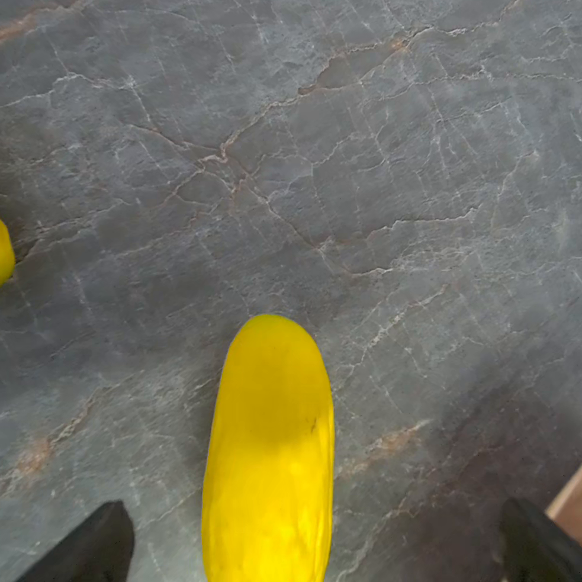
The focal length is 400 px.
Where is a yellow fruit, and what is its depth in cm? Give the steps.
Position in the image: (266, 484)
Endpoints: (203, 484), (333, 489)
Apparent size = sqrt((333 - 203)^2 + (489 - 484)^2) = 130 px
True size ≈ 5.0 cm
Depth = focal length * true size / apparent size = 400 * 5.0 / 130 = 15.4 cm
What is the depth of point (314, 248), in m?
0.209
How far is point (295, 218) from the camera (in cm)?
20.8
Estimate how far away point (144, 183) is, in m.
0.191
